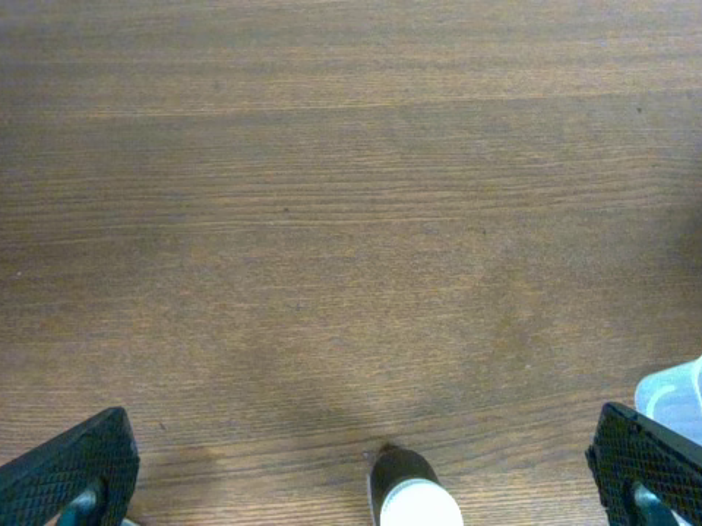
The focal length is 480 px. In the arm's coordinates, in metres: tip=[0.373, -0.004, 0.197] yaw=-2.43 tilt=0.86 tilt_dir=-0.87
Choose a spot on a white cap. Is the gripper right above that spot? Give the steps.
White cap: at (408, 494)
Where the gripper would land: (363, 453)
Offset right in the picture ≈ 0.017 m
Offset up in the picture ≈ -0.016 m
Picture right, in the arm's axes = (cos(yaw), sin(yaw)) = (cos(-2.43), sin(-2.43)) = (-0.757, -0.653)
Picture up, in the arm's axes = (-sin(yaw), cos(yaw)) = (0.653, -0.757)
Move = offset right × picture right + offset up × picture up = 0.017 × (-0.757, -0.653) + (-0.016) × (0.653, -0.757) = (-0.023, 0.001) m
Goal = tip + move = (0.373, -0.004) + (-0.023, 0.001) = (0.350, -0.003) m
Distance to move = √((-0.023)² + 0.001²) = 0.023 m
Lined up (within 0.02 m)? 0.023 ≥ 0.02, so no
